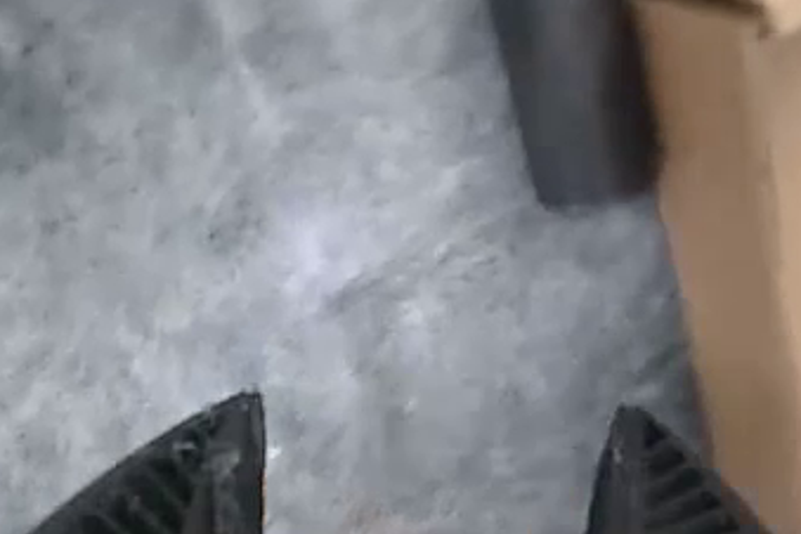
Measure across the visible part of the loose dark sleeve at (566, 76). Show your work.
True size ≈ 1.9 cm
Edges: (511, 89), (642, 59)
Size in the image = √((642 - 511)² + (89 - 59)²) = 134 px
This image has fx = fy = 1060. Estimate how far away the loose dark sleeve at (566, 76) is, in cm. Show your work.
Depth = focal length · true size / size in the image = 1060 · 1.9 / 134 = 15.0 cm
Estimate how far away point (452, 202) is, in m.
0.164
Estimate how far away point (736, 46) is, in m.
0.123
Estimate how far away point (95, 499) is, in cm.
10.4
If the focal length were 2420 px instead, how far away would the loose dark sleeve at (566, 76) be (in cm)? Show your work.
Depth = focal length · true size / size in the image = 2420 · 1.9 / 134 = 34.3 cm
